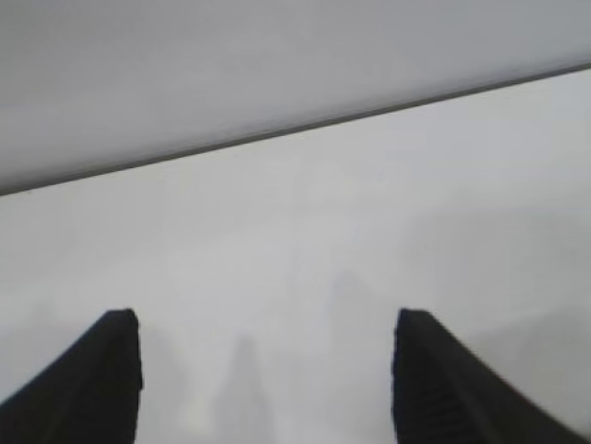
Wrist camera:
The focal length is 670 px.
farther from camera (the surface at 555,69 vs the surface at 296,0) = the surface at 555,69
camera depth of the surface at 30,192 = 29.9 cm
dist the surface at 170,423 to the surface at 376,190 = 14.4 cm
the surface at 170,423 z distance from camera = 27.9 cm
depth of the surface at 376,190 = 32.9 cm
